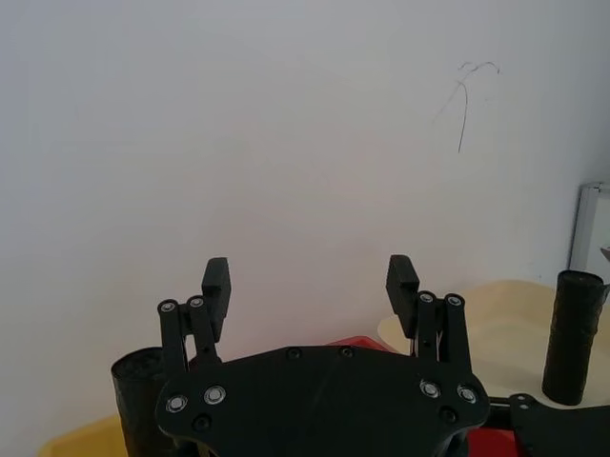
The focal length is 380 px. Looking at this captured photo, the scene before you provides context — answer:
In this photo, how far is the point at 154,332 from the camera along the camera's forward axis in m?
0.431

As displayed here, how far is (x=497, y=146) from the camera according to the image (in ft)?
2.200

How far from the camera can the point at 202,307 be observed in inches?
5.91

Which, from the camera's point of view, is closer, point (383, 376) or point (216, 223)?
point (383, 376)

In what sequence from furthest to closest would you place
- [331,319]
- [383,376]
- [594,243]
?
[594,243] → [331,319] → [383,376]

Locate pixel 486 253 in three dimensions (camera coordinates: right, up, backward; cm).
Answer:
(34.3, -3.9, -70.9)

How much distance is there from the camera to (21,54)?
0.330 m

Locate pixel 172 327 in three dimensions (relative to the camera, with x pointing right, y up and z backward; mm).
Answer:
(-51, -36, -144)

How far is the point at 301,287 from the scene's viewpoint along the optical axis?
0.517 metres

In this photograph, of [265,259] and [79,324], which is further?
[265,259]

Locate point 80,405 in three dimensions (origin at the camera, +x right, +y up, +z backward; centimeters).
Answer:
(-24.5, -18.8, -40.5)

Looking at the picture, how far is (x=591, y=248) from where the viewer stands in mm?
826

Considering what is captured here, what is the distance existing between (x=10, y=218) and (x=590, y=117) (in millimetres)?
1021

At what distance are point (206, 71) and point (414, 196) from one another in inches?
14.06

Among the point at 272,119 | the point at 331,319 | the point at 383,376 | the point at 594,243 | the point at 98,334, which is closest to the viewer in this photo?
the point at 383,376

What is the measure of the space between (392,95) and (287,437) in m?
0.530

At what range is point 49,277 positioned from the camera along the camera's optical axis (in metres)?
0.370

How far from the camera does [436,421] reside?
93 mm

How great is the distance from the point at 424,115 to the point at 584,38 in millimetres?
449

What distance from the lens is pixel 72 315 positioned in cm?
38.6

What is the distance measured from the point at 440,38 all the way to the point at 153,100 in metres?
0.433

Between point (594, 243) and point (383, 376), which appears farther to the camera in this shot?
point (594, 243)

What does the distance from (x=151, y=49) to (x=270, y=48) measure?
134mm
